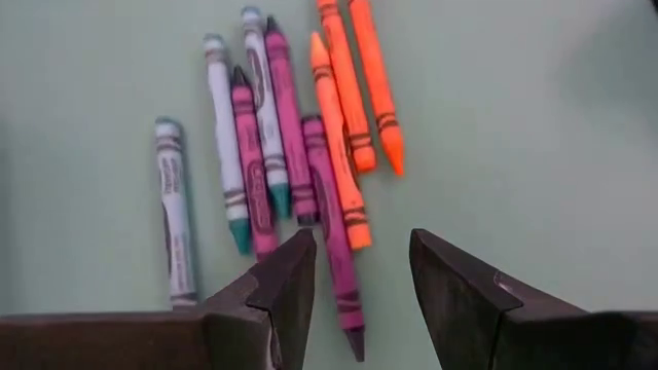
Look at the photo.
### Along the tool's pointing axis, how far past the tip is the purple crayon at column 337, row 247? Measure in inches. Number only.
0.4

